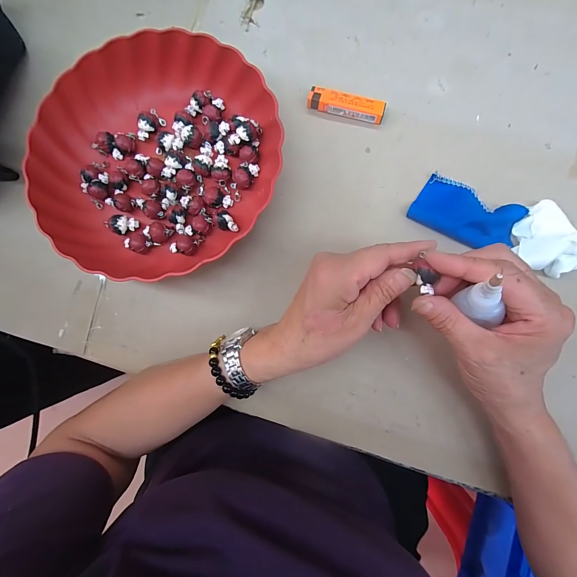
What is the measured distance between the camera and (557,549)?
0.224 metres

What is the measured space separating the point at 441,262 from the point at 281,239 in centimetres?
15.3

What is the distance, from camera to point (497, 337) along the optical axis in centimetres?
18.9

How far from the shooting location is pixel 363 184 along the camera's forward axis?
30.2 cm

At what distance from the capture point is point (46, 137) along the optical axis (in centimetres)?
29.3

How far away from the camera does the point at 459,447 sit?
27.4cm

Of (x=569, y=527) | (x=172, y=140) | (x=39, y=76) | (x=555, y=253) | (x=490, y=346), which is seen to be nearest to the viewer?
(x=490, y=346)

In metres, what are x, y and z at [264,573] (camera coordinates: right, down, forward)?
(-0.014, 0.173, 0.176)

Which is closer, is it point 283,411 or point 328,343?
point 328,343

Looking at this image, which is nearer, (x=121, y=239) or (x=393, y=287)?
(x=393, y=287)

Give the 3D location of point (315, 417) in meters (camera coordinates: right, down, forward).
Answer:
(0.027, 0.129, 0.290)

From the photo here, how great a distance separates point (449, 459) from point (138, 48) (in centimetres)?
51.2

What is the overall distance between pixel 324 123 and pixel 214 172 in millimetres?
131

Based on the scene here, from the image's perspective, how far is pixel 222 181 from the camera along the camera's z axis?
0.977ft

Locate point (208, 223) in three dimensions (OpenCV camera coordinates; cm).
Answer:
(-8.1, -6.6, 29.4)

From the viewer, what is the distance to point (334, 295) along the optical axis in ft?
0.643

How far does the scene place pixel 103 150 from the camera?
31.9 cm

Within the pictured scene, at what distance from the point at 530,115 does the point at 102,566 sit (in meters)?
0.516

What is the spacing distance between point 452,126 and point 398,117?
5.7 centimetres

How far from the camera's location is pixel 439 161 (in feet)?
0.973

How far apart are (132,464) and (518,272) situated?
0.375m

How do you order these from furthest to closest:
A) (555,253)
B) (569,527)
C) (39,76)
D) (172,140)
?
(39,76) > (172,140) > (555,253) > (569,527)

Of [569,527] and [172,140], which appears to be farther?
[172,140]
